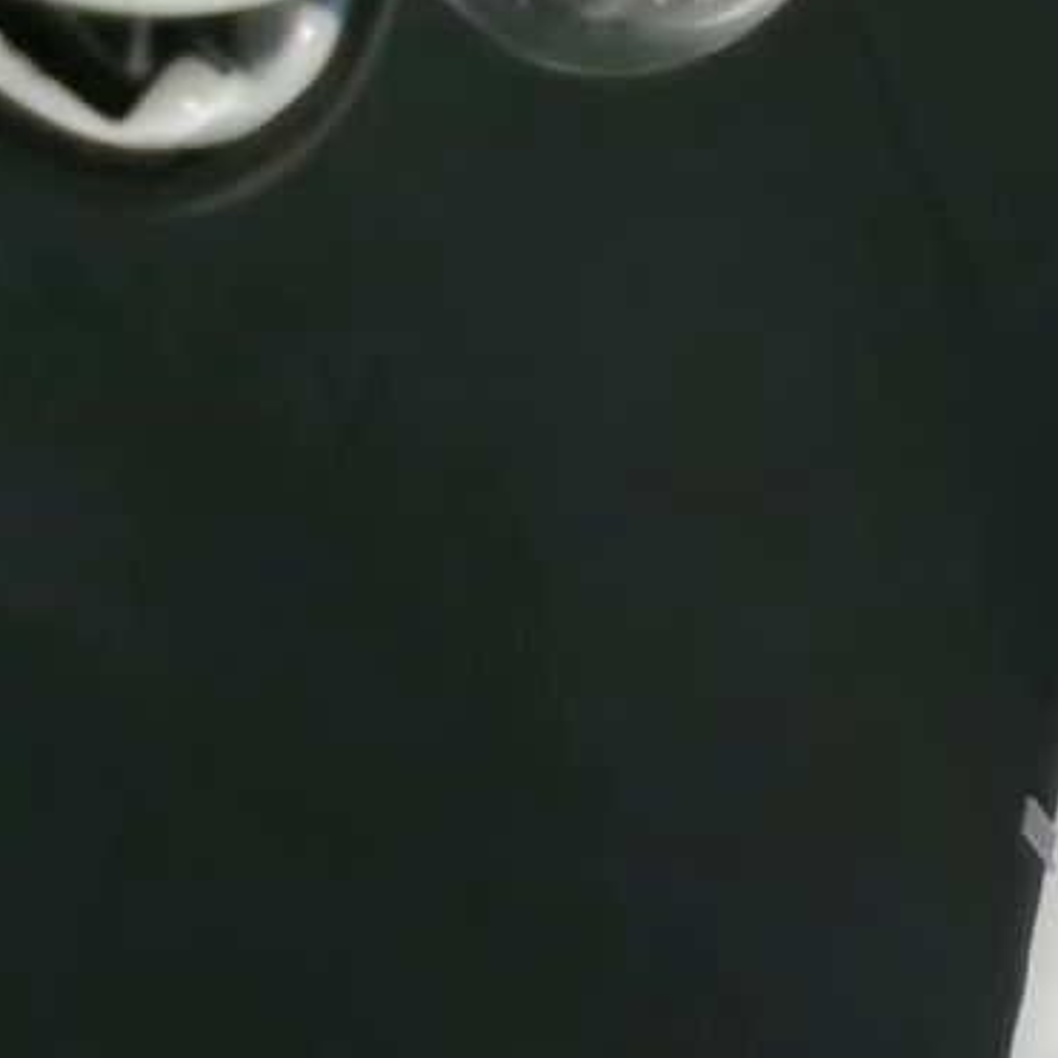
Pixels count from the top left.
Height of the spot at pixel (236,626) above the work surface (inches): 0
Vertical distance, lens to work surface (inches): 12
